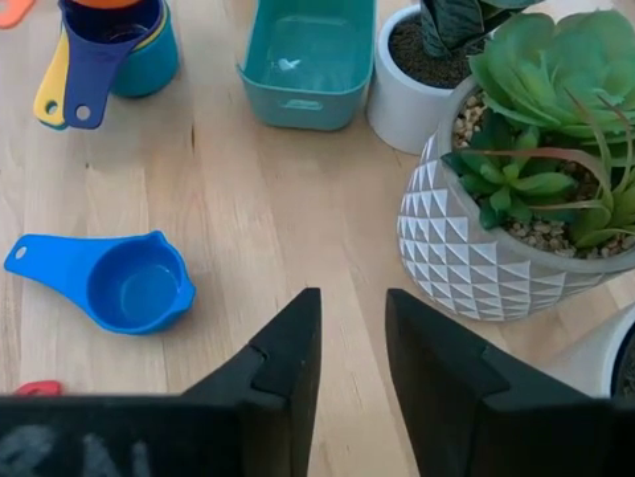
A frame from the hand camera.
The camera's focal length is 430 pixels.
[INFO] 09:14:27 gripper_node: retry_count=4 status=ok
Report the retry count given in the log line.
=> 4 retries
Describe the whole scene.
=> A black two-fingered gripper reaches over a light wooden table. On the left are a single blue measuring cup and a stack of colourful ones, with a teal rectangular container at the top. On the right are potted plants, including succulents in a pot with a raised diamond pattern.
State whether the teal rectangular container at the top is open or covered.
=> Open
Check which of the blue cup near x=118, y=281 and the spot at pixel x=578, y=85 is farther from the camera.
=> Looks like the blue cup near x=118, y=281.
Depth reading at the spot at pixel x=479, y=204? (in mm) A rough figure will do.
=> The spot at pixel x=479, y=204 sits about 209 mm away.
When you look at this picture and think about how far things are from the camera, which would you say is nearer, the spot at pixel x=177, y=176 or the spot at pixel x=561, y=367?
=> The nearer one is the spot at pixel x=561, y=367.
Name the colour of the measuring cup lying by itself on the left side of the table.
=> The measuring cup on its own is bright blue.
